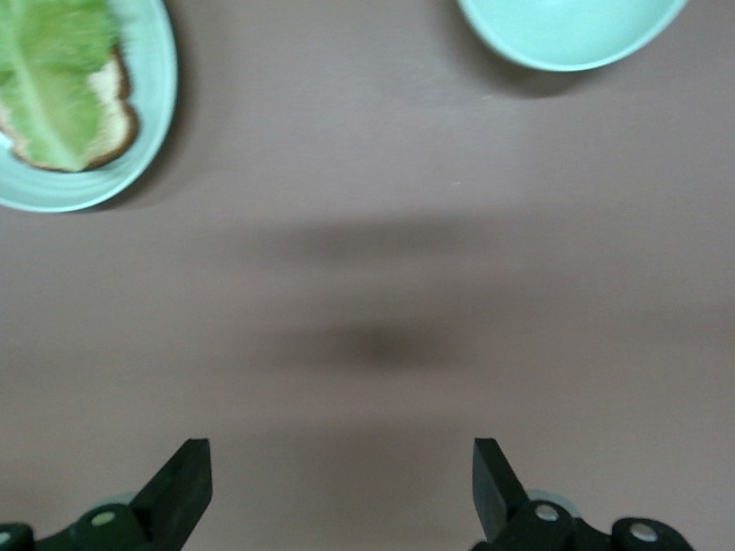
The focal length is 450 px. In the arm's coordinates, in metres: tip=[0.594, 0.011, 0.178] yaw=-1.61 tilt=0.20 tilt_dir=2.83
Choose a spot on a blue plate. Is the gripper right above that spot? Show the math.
Blue plate: pixel (29, 188)
Going straight down, the gripper lands at: (370, 295)
Error right in the picture ~ -0.243 m
Error up in the picture ~ 0.087 m
Picture right, in the arm's axes = (cos(yaw), sin(yaw)) = (cos(-1.61), sin(-1.61)) = (-0.039, -0.999)
Picture up, in the arm's axes = (-sin(yaw), cos(yaw)) = (0.999, -0.039)
Move = error right * picture right + error up * picture up = -0.243 * (-0.039, -0.999) + 0.087 * (0.999, -0.039) = (0.096, 0.239) m
New position = tip + move = (0.594, 0.011) + (0.096, 0.239) = (0.690, 0.250) m
Distance to move = sqrt(0.096**2 + 0.239**2) = 0.258 m
Lined up (within 0.02 m)? 0.258 >= 0.02, so no
